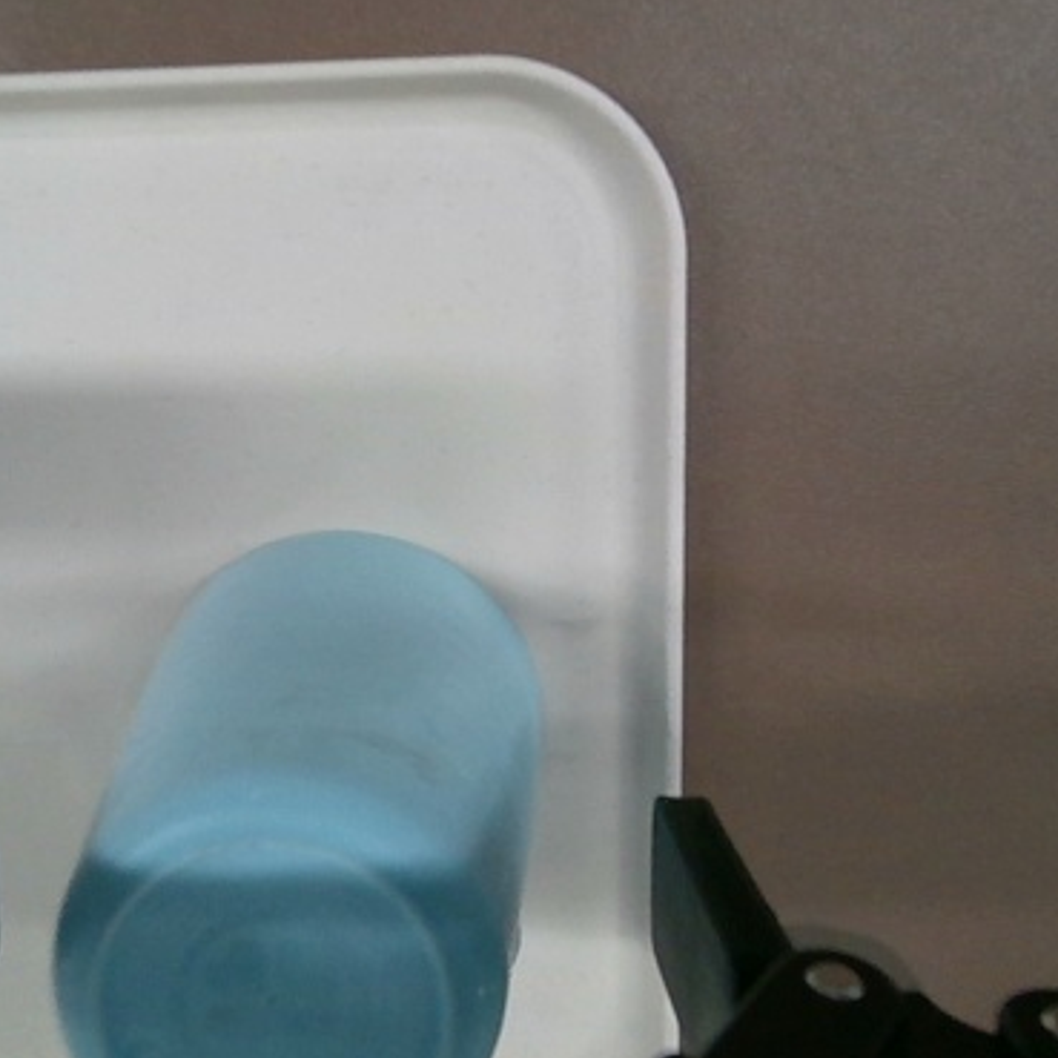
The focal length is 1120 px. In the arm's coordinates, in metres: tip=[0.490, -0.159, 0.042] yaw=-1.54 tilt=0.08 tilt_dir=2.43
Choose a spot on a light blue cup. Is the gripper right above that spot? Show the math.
Light blue cup: pixel (291, 907)
Going straight down, the gripper lands at: (329, 822)
Error right in the picture ≈ 0.002 m
Error up in the picture ≈ 0.016 m (as if seen from straight overhead; perspective puts the point's pixel below the landing spot)
Picture right, in the arm's axes = (cos(yaw), sin(yaw)) = (cos(-1.54), sin(-1.54)) = (0.031, -1.000)
Picture up, in the arm's axes = (-sin(yaw), cos(yaw)) = (1.000, 0.031)
Move = error right · picture right + error up · picture up = 0.002 · (0.031, -1.000) + 0.016 · (1.000, 0.031) = (0.016, -0.002) m
Target = tip + move = (0.490, -0.159) + (0.016, -0.002) = (0.506, -0.161) m
Length of the move = √(0.016² + (-0.002)²) = 0.016 m
Lined up (within 0.02 m)? 0.016 < 0.02, so yes
